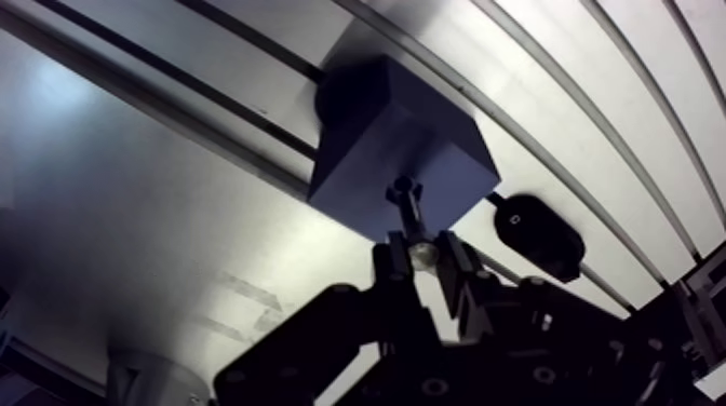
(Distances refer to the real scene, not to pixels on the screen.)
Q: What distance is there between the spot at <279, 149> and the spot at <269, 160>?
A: Around 0.013 metres
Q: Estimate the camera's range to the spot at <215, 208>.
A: Around 0.305 metres
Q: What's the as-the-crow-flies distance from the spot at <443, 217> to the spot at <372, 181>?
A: Around 0.046 metres
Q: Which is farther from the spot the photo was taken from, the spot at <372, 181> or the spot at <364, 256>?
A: The spot at <364, 256>
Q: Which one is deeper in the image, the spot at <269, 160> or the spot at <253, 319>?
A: The spot at <253, 319>
